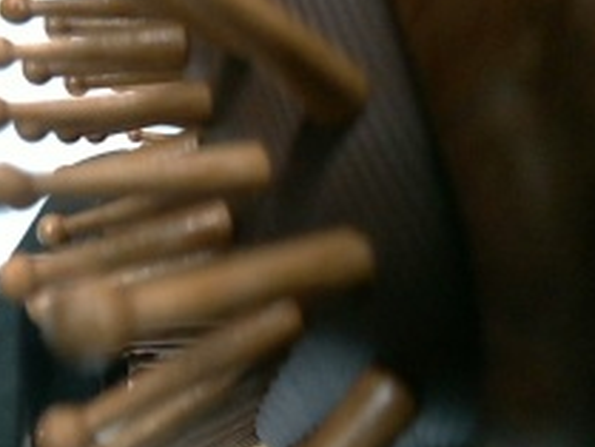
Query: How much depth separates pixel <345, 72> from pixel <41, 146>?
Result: 227 mm
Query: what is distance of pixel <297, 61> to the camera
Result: 55 mm
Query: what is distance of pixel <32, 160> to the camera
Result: 276 mm
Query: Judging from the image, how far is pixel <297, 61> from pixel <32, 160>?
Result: 254 mm
